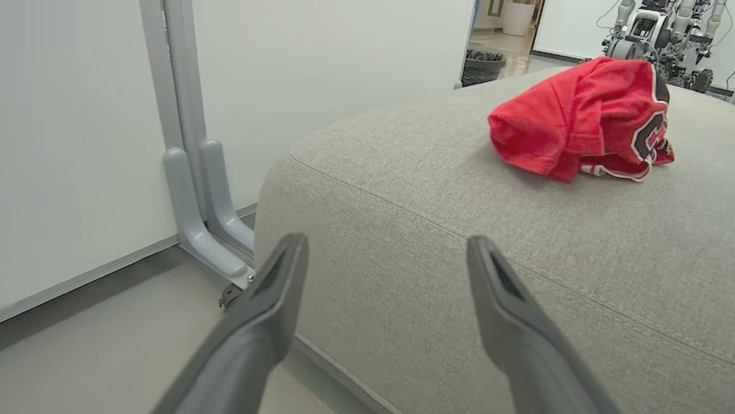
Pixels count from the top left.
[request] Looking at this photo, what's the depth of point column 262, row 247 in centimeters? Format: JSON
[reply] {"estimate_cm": 48.0}
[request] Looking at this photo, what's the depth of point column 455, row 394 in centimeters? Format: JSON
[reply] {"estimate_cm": 33.7}
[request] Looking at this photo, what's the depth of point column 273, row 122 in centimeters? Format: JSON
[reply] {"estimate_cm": 79.4}
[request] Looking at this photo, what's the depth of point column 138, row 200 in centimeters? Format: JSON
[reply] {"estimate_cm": 63.3}
